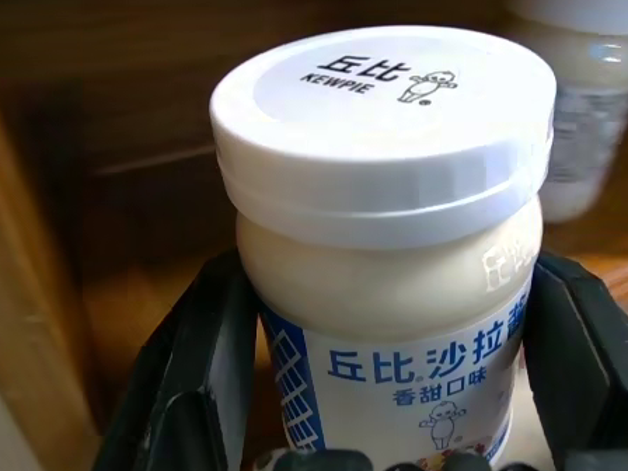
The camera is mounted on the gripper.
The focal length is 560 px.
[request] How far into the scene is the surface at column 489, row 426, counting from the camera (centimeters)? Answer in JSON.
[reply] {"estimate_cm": 10.1}
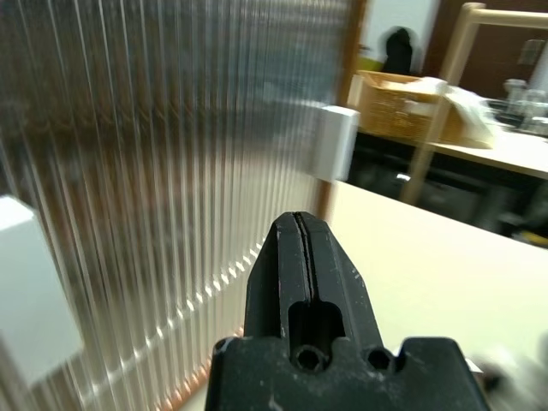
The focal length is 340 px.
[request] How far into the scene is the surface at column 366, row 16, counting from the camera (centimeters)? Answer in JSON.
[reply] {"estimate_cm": 24.8}
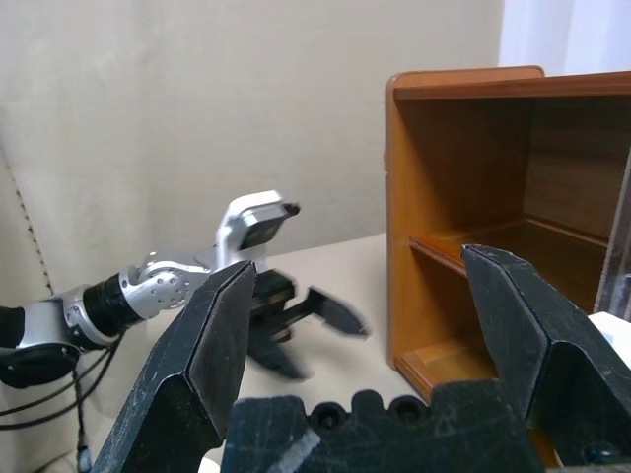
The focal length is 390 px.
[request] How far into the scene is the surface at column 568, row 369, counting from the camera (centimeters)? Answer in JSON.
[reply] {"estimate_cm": 6.6}
